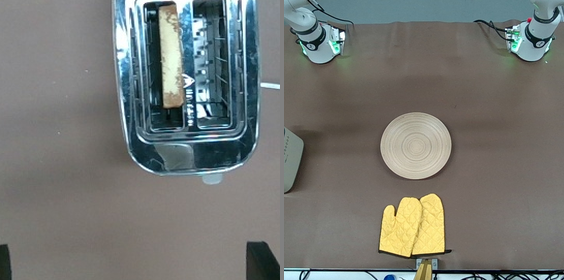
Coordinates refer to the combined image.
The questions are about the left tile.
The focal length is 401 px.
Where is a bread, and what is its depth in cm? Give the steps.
Pixel: (171, 57)
Edge pixels: (168, 4), (174, 107)
Apparent span = √((174 - 168)² + (107 - 4)²) = 103 px
Real span ≈ 11.0 cm
Depth = focal length · real span / apparent span = 401 · 11.0 / 103 = 42.8 cm
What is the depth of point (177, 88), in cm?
43.0
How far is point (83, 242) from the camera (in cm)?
66.3
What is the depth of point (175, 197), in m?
0.644
